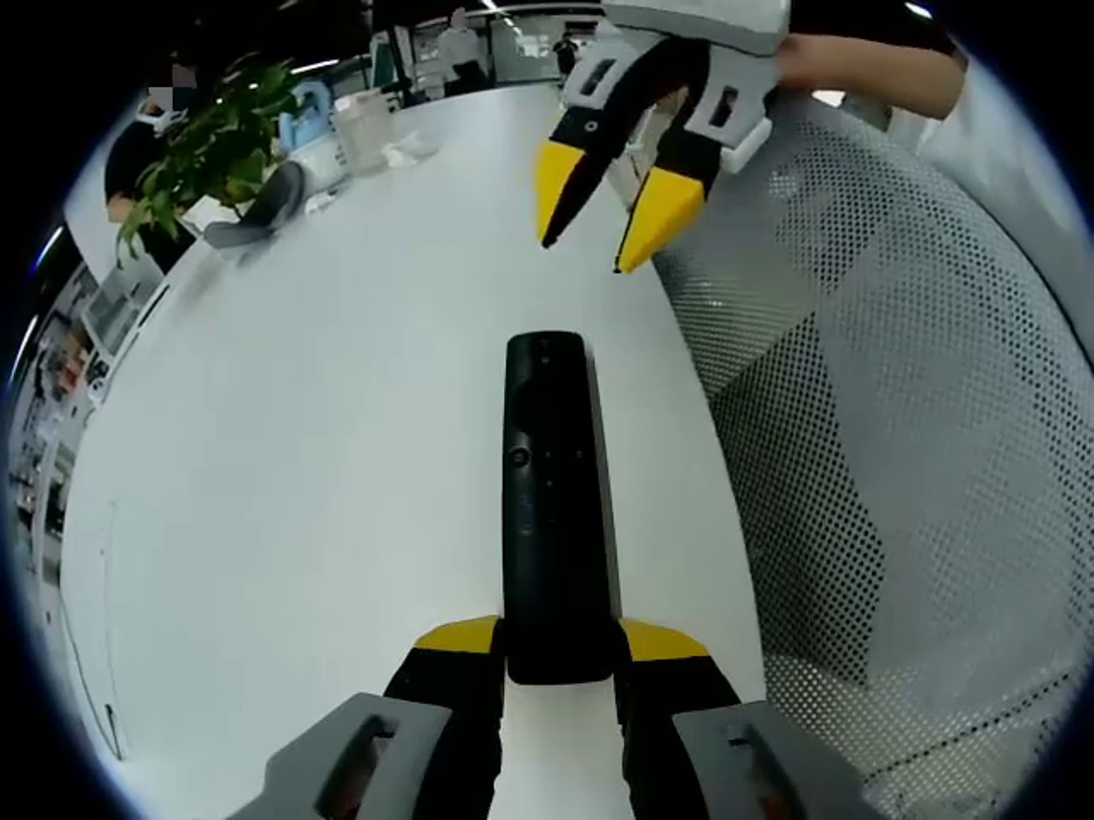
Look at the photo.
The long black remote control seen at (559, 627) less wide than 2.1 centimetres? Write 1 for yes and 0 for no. 0
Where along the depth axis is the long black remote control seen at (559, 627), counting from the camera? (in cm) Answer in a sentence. From the viewpoint of this photo, the long black remote control seen at (559, 627) is 10.8 centimetres away.
